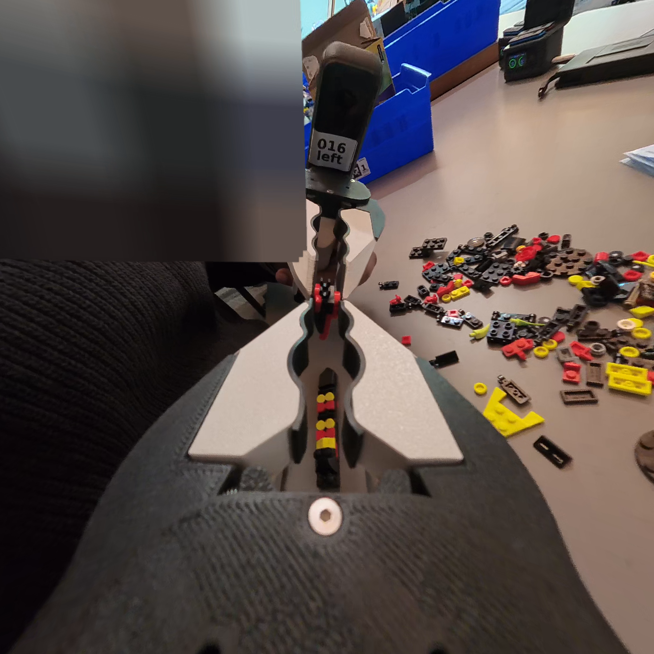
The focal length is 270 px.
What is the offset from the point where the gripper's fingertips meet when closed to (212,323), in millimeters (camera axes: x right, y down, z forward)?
(-124, 10, 144)

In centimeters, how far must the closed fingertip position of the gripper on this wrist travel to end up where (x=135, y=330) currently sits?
12.7

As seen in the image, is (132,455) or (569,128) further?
(569,128)

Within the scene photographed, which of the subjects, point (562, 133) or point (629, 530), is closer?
point (629, 530)

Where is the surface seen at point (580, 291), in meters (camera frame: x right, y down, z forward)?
(0.189, -0.027, 0.204)

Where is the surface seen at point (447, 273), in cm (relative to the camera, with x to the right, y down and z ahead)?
(12.3, -5.5, 28.1)

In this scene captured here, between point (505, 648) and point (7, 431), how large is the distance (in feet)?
0.563

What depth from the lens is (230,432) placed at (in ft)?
0.225

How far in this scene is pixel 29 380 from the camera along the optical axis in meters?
0.122

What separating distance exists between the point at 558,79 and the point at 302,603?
2.158 feet

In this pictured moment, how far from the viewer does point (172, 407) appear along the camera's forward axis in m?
0.075

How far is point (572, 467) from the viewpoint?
0.150 meters

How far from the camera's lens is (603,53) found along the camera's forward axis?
376 mm

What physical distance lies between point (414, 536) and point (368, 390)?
0.038 m

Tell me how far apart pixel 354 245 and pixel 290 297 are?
0.216m

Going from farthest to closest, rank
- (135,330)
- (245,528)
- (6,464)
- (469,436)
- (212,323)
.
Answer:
1. (212,323)
2. (135,330)
3. (6,464)
4. (469,436)
5. (245,528)

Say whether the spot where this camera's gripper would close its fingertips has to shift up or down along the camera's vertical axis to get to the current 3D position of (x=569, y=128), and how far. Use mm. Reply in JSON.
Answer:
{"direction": "up", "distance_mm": 234}

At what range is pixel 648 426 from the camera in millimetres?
147

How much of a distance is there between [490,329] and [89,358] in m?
0.263

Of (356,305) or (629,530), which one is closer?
(629,530)

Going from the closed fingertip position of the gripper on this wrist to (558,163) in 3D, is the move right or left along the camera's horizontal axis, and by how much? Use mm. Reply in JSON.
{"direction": "right", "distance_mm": 262}

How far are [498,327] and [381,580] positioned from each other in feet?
0.702

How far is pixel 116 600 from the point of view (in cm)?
4.1

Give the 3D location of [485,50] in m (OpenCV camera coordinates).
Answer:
(0.352, -0.612, 0.608)

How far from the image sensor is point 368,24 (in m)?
0.476

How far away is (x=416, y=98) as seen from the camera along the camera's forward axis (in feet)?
1.361

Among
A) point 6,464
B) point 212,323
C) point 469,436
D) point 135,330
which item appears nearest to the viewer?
point 469,436
